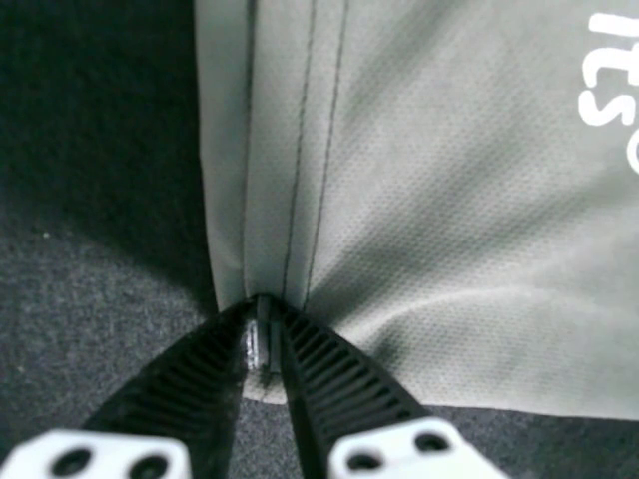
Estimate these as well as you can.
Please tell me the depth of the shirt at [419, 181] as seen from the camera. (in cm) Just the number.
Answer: 12.6
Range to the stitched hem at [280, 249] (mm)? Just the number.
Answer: 125
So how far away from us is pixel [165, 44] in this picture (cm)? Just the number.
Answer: 12.3
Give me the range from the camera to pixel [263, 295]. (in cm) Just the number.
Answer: 12.9
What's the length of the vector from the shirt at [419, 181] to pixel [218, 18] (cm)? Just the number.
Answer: 6.7
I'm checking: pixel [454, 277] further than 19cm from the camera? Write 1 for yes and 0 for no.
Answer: 0
